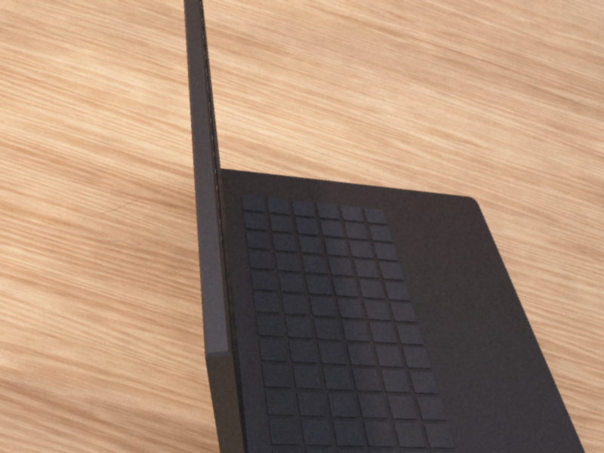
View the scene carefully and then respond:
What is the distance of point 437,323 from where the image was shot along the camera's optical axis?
546 mm

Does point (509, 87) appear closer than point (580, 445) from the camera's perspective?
No

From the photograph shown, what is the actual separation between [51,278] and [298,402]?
17.3 cm

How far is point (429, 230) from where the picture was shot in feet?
2.026

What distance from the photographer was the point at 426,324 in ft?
1.782

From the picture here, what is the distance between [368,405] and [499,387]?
0.095 metres

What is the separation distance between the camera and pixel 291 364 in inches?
19.24

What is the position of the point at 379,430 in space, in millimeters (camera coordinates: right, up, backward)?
(45, -118, -468)

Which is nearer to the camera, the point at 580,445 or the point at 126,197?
the point at 580,445

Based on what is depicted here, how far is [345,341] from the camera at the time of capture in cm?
51.3

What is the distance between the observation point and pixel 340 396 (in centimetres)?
47.9

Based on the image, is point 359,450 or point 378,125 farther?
point 378,125

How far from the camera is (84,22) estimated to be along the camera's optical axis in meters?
0.728

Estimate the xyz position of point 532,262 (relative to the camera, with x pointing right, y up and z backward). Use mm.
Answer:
(183, -28, -641)

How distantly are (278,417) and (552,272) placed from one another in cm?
28.7

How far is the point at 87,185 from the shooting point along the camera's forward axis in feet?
1.884

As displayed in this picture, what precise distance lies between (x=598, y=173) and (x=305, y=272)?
363 millimetres
